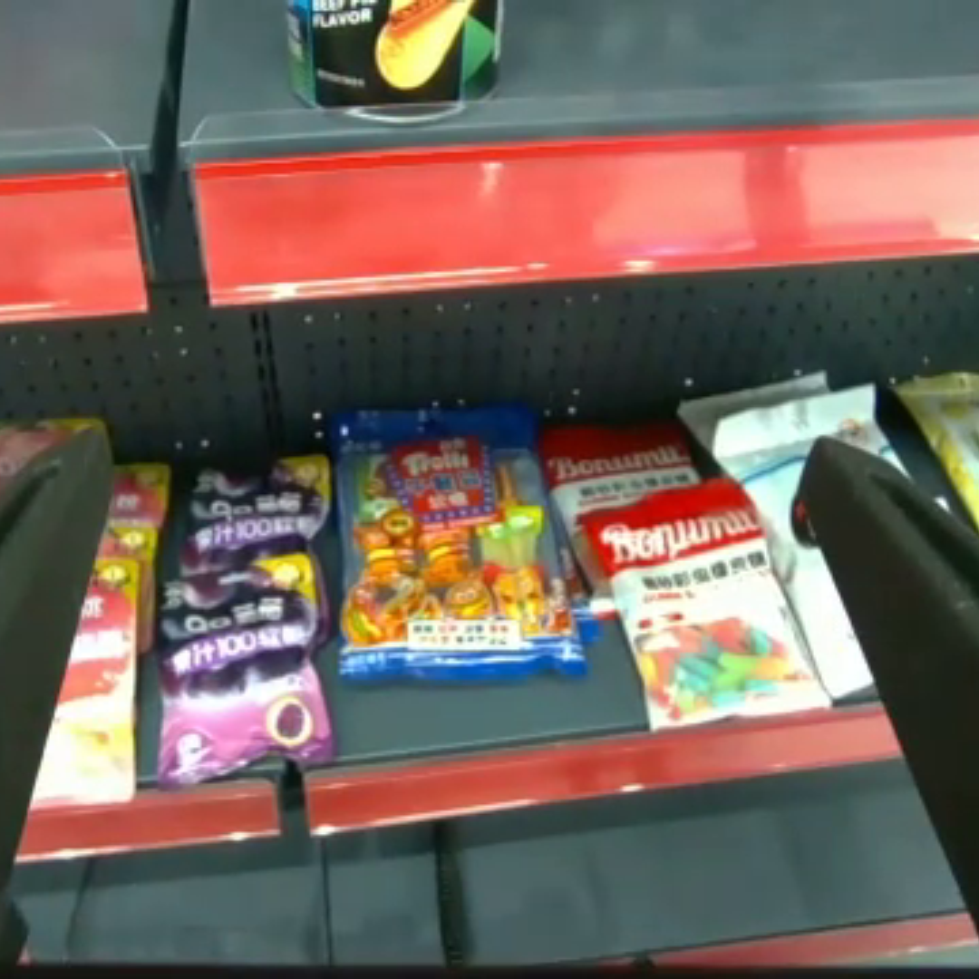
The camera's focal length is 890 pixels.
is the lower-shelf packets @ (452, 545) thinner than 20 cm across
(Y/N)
Y.
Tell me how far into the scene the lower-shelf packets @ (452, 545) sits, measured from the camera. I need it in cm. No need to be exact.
64
